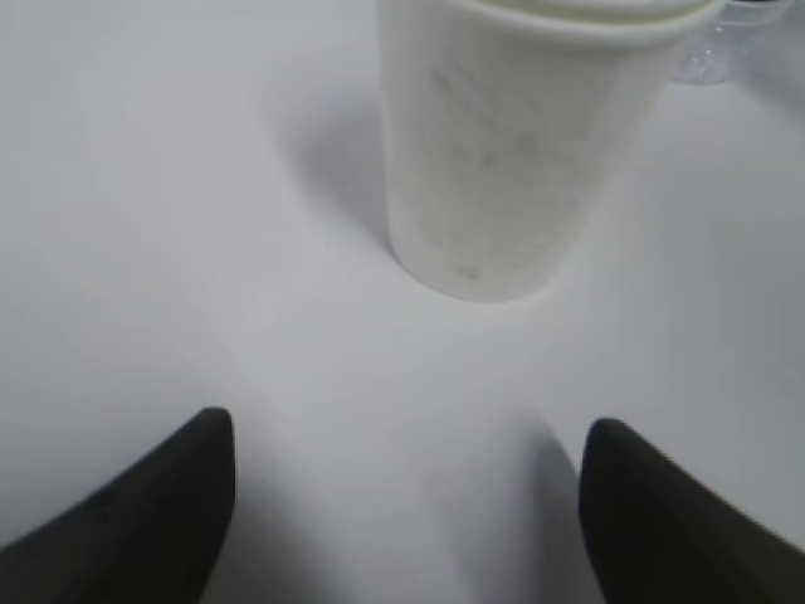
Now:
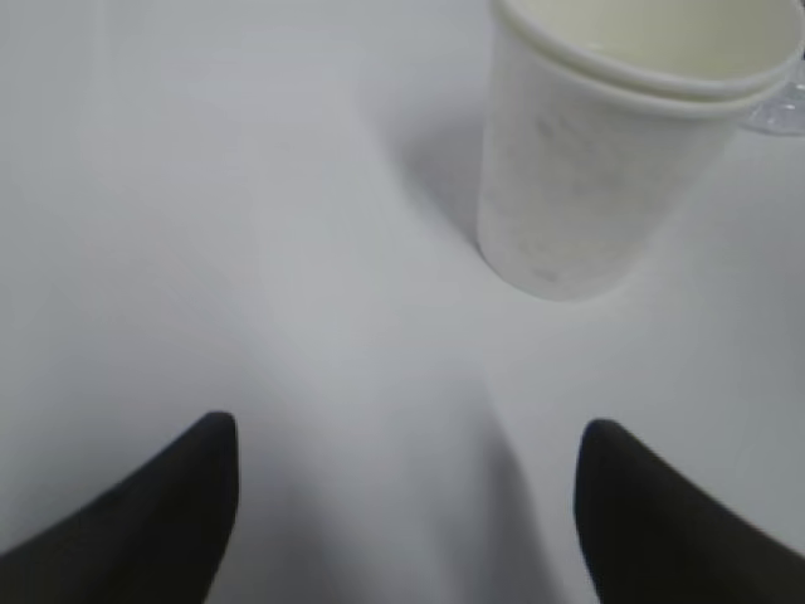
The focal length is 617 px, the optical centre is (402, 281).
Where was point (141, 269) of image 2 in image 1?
out of view
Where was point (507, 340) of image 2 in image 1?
[435, 354]
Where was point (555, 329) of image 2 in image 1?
[490, 333]
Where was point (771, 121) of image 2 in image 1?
[698, 74]
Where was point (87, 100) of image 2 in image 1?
out of view
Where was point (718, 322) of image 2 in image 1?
[674, 301]
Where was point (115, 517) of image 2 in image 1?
on the gripper
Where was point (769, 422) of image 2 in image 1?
[747, 411]
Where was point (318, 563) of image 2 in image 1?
out of view
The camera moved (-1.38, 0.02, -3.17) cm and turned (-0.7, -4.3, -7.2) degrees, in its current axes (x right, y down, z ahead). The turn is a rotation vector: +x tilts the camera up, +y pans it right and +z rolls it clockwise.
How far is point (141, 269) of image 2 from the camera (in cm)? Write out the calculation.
Match in image 1: out of view, so can't triangulate
Depth ~ 18.9 cm
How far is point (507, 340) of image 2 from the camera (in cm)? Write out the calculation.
Match in image 1: (435, 354)
Lens distortion: small
Without the rotation = (435, 354) rotated by (0.7, 4.3, 7.2) degrees = (472, 353)
Disparity in x = 472 - 507 = -35 px
Pixels from centre = 472 - 402 = 70 px
Depth = (focal length * move right - pixels from centre * move ahead) / disparity = (617 * (-1.38) - 70 * (-3.17)) / (-35) = (-851.46 - (-221.9)) / (-35) = -629.56 / (-35) = 18.0 cm
